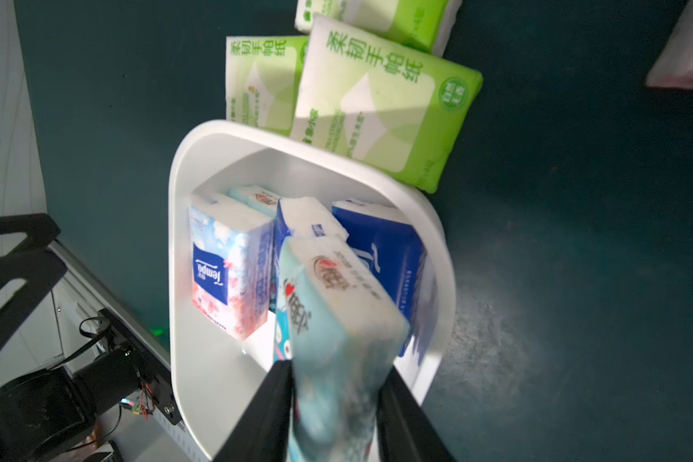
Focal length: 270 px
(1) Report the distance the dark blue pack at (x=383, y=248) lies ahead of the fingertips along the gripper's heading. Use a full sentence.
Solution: The forward offset of the dark blue pack at (x=383, y=248) from the gripper's fingertips along the tool axis is 5.6 cm.
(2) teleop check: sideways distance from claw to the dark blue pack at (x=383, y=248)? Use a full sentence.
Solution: The lateral move that lines the hand up with the dark blue pack at (x=383, y=248) is 2.5 cm right.
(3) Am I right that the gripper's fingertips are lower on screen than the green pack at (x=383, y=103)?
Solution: Yes.
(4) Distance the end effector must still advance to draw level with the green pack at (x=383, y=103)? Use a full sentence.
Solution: The along-axis distance from the fingertips to the green pack at (x=383, y=103) works out to 6.3 cm.
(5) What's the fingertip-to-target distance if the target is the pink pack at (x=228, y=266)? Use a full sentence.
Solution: The gap between the jaw tips and the pink pack at (x=228, y=266) is about 9.1 cm.
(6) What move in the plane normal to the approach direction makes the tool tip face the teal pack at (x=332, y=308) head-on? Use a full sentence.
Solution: Before approaching the teal pack at (x=332, y=308), the arm must first move 0.2 cm left and 3.5 cm up.
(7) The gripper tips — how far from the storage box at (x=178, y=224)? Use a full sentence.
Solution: From the fingertips, the distance to the storage box comes to 13.1 cm.
